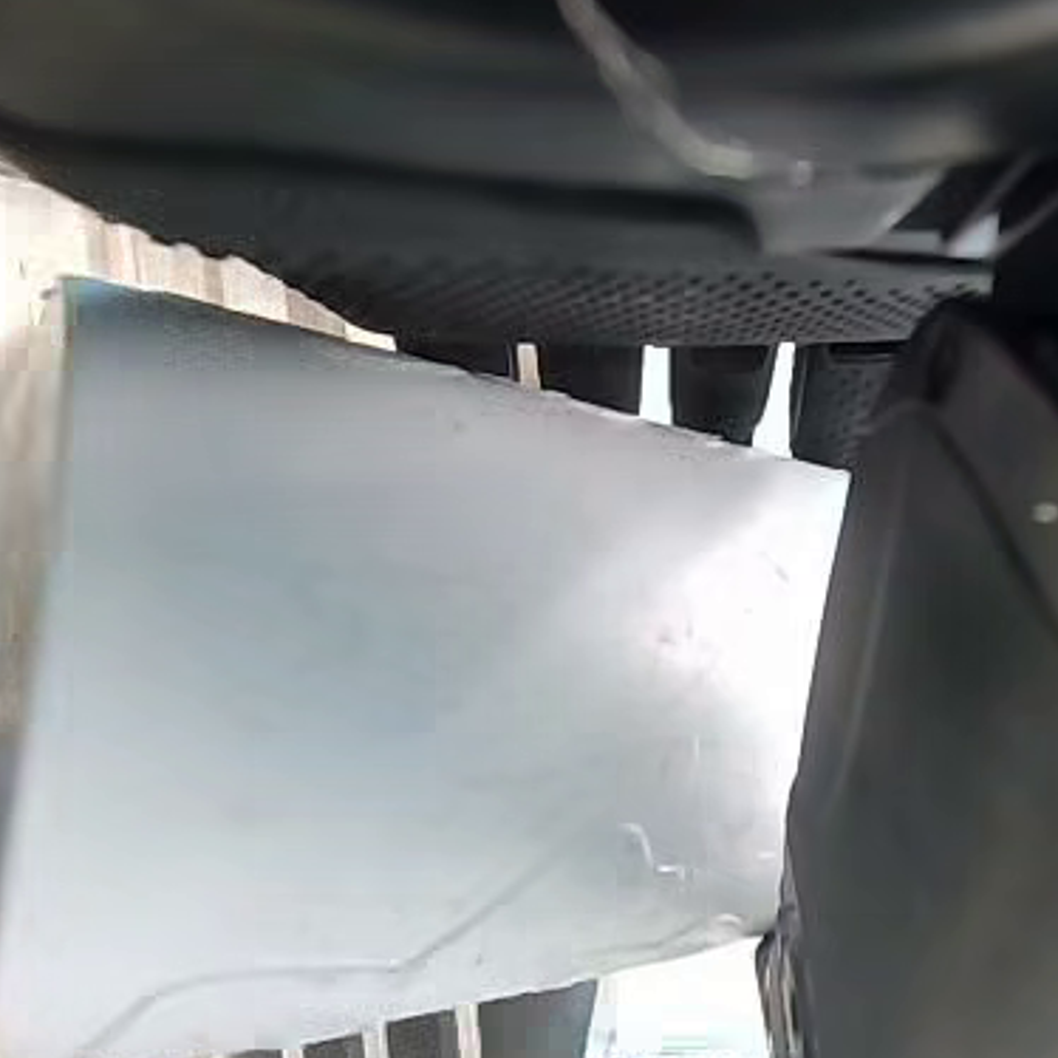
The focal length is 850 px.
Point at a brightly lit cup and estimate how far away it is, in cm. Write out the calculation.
Pixel: (360, 677)
Opposite edges: (340, 1032), (453, 377)
Size in the image = √((453 − 340)² + (1032 − 377)²) = 665 px
True size ≈ 5.7 cm
Depth = focal length × true size / size in the image = 850 × 5.7 / 665 = 7.3 cm
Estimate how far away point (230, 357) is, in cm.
6.9
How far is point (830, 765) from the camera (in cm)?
7.0
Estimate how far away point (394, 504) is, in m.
0.072
